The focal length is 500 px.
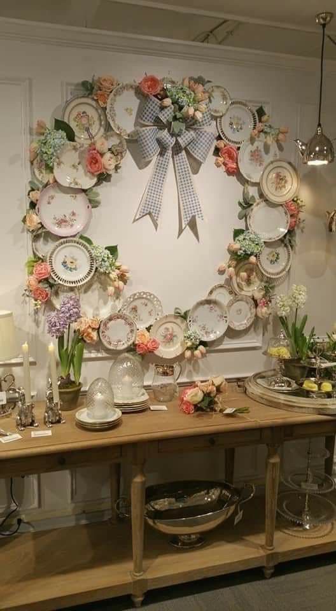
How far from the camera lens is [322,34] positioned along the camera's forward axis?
2.52m

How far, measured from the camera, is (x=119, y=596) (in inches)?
83.4

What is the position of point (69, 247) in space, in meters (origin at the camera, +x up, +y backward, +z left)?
(0.28, -2.38, 0.47)

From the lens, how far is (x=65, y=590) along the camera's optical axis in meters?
2.02

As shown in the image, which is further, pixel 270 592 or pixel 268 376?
pixel 268 376

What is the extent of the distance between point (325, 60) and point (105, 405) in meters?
2.18

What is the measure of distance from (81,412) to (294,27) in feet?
7.12

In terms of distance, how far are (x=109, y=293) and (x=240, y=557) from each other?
1360 millimetres

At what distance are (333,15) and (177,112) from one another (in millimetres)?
870

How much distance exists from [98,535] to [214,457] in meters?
0.75

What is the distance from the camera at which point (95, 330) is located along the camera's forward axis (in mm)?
2445

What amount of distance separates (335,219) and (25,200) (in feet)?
5.51

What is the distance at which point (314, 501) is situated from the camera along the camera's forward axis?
2775 mm

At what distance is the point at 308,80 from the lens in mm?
2713

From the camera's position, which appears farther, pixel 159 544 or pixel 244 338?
pixel 244 338

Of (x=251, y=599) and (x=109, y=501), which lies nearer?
(x=251, y=599)

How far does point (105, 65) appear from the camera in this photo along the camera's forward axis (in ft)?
7.73

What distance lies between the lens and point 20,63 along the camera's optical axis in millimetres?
2234

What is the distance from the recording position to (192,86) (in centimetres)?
246

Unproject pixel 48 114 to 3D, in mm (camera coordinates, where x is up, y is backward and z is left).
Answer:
(883, -2299, 554)

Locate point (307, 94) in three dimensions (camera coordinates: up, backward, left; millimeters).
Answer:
(1152, -2719, -759)
